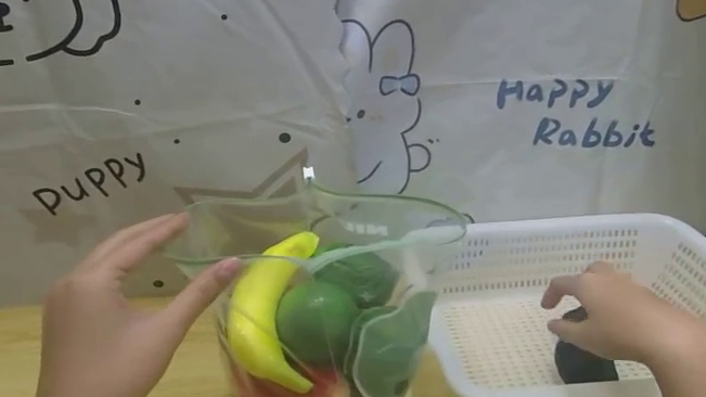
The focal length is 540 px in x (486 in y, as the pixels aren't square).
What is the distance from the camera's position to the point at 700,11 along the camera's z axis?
0.652 m

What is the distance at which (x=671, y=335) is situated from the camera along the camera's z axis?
35.9cm

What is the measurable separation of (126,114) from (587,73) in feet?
1.787

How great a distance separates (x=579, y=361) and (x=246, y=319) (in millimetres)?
360

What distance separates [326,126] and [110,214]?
284 mm

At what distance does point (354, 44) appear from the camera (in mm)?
579

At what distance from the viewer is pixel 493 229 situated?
68.8cm

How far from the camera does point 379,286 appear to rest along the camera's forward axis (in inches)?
17.65

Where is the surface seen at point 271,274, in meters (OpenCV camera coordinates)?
(-0.063, 0.065, 0.417)

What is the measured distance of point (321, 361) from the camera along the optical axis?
0.376 metres

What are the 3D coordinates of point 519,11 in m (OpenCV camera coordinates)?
(0.194, -0.244, 0.635)

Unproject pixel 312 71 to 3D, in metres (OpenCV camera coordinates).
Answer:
(-0.045, -0.155, 0.582)

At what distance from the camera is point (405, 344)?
1.321 ft

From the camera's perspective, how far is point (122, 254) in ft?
0.986

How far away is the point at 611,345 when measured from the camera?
38.9 cm
